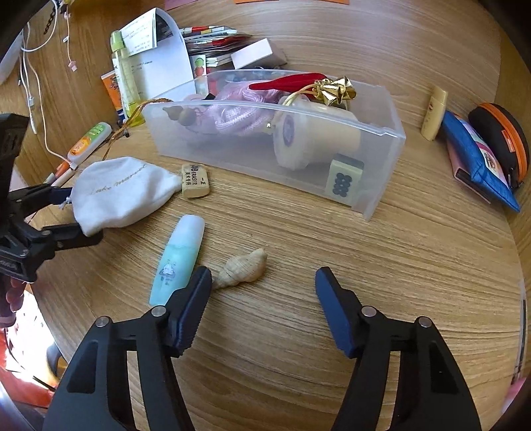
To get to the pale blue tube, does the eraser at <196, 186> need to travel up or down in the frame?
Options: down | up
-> down
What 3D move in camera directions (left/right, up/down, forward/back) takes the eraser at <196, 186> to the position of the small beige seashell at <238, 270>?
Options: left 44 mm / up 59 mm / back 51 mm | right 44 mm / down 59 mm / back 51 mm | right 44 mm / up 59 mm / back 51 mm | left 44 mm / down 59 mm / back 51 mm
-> right 44 mm / down 59 mm / back 51 mm
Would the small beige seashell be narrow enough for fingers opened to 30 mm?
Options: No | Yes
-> Yes
